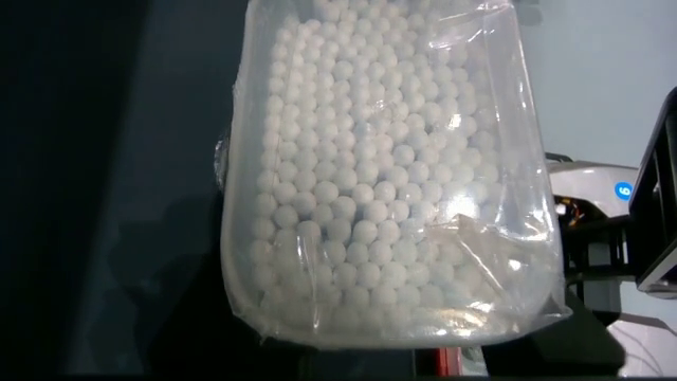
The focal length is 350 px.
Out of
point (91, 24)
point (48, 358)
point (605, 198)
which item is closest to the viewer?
point (48, 358)

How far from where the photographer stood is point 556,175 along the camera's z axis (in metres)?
0.81

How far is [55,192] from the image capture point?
161 mm

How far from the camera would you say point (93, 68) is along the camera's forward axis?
0.18 metres

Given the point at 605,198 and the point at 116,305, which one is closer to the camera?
the point at 116,305

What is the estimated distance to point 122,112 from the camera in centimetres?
17.3

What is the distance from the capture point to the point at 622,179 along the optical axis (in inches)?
31.70

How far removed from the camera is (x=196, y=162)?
6.67 inches

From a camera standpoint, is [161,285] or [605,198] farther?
[605,198]

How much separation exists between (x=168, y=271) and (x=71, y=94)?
4.15 inches

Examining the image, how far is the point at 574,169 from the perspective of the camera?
815 millimetres

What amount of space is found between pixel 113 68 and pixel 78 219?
8.1 cm

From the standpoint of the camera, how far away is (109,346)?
0.476 feet

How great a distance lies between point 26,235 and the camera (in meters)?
0.15

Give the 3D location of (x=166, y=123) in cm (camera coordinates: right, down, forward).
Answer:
(-8.6, -3.7, 17.3)

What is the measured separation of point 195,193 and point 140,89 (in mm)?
64

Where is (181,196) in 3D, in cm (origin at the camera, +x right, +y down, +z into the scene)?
(-7.5, 0.0, 16.4)

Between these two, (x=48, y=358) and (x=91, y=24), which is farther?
(x=91, y=24)

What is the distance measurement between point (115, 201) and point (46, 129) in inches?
2.10

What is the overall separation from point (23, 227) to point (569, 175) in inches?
37.37

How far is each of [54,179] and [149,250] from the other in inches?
2.29

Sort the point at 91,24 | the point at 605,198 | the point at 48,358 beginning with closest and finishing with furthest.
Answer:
the point at 48,358, the point at 91,24, the point at 605,198

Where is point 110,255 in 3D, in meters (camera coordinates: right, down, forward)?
(-0.102, 0.027, 0.155)
